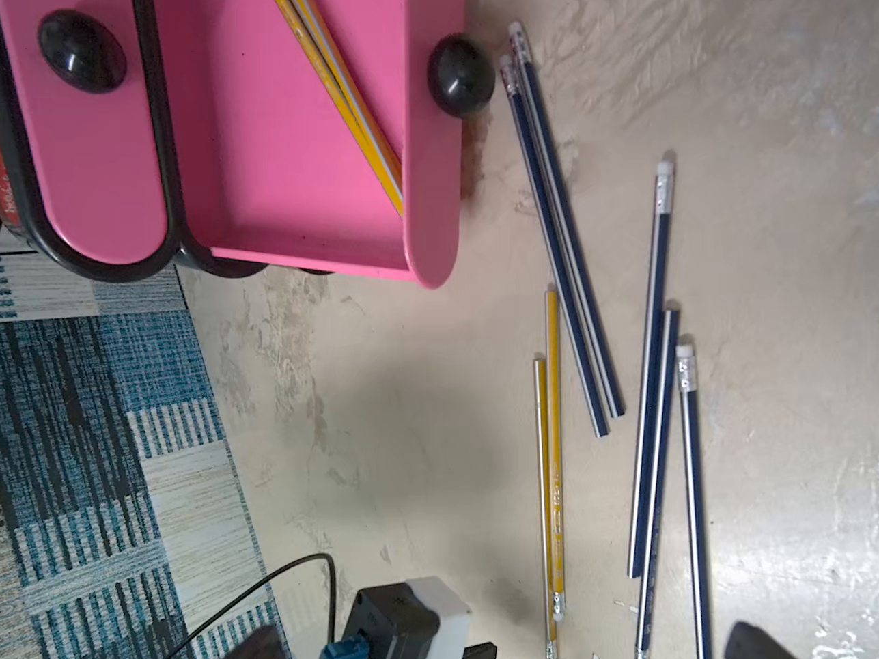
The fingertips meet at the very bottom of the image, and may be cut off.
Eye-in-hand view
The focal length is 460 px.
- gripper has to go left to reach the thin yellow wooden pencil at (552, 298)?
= nope
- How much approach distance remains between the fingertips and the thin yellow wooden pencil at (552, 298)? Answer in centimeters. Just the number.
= 18
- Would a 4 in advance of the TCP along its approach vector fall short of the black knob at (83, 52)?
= yep
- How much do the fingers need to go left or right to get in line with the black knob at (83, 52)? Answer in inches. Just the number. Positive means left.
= 8
